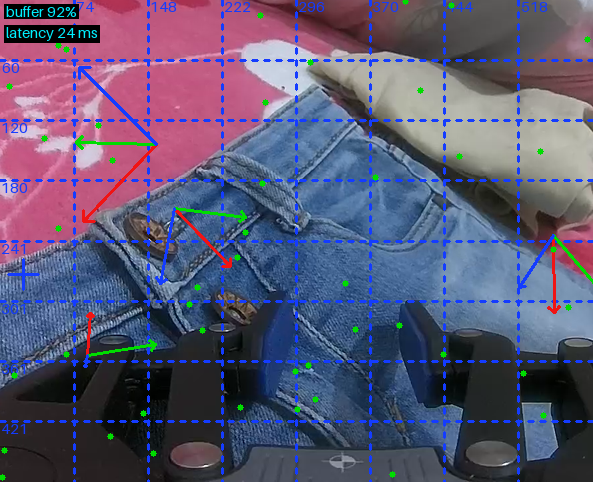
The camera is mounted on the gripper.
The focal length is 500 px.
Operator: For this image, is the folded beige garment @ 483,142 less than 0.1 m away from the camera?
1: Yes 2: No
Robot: 2
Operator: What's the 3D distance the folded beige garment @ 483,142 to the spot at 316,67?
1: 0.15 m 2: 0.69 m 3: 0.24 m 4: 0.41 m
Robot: 1
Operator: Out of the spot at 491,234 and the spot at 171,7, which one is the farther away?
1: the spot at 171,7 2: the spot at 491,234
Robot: 1
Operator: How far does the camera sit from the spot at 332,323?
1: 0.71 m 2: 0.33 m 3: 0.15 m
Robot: 3
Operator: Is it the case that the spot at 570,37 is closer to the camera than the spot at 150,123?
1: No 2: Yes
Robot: 1
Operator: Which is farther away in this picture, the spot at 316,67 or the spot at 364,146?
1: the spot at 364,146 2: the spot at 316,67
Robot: 2
